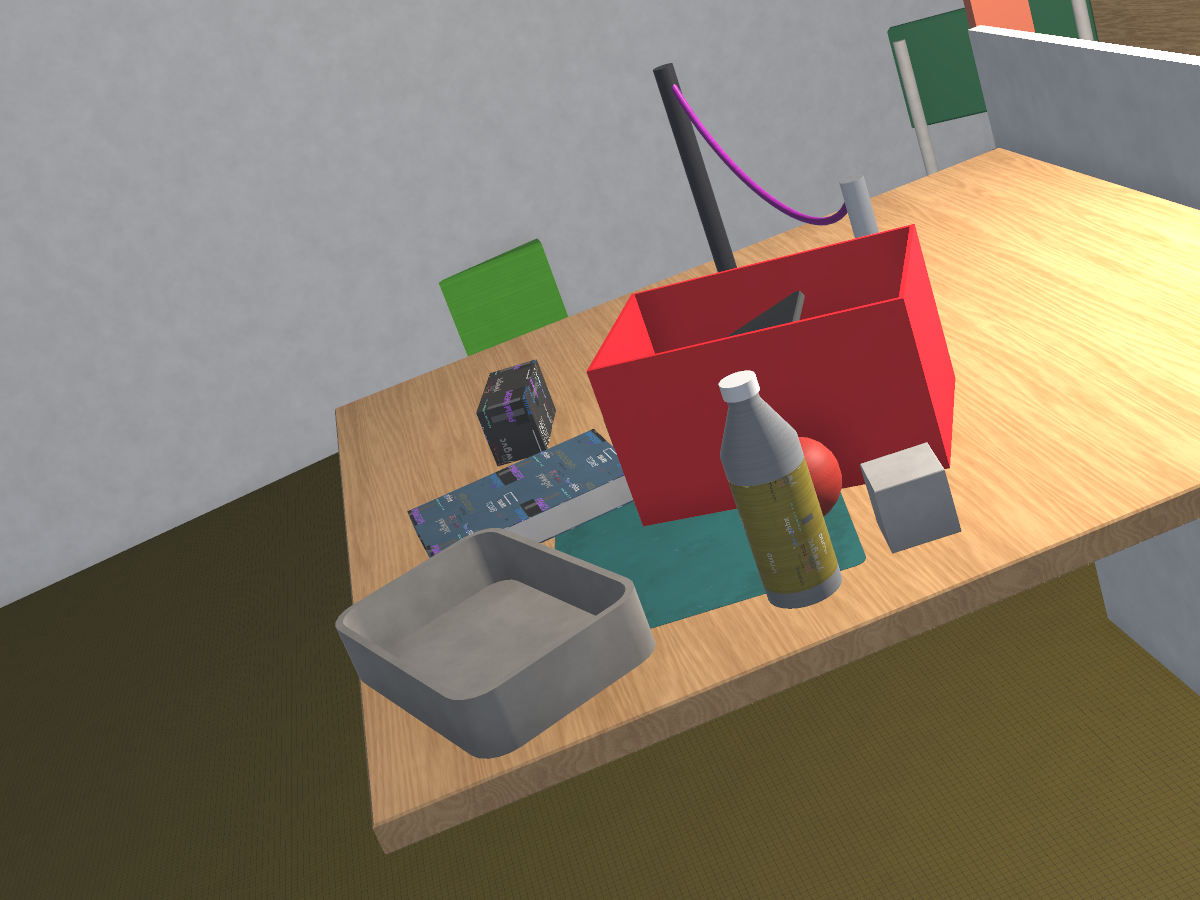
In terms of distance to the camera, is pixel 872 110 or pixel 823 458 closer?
pixel 823 458

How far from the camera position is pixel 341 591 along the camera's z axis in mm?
3689

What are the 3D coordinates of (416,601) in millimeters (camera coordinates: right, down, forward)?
(-173, 143, 1413)

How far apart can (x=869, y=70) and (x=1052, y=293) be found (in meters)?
3.52

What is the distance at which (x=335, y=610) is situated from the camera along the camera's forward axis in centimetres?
360.1

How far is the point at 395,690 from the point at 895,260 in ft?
2.11

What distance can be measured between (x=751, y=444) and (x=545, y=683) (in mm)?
249

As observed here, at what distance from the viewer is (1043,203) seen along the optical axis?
1.92 meters

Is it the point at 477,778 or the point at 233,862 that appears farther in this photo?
the point at 233,862

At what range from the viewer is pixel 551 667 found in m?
1.19

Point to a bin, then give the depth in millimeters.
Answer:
(492, 632), 1364 millimeters

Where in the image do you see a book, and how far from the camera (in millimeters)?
[530, 496], 1542 millimeters

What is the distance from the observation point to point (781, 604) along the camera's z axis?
123.6 centimetres

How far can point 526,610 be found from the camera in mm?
1380

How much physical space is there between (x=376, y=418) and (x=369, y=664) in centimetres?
77.0

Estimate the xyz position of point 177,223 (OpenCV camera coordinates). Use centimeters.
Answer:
(-121.3, -65.0, 430.4)

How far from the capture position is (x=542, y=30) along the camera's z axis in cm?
454.2

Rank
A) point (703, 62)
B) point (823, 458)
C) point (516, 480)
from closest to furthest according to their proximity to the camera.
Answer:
point (823, 458) → point (516, 480) → point (703, 62)

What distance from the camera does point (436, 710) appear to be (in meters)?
1.21
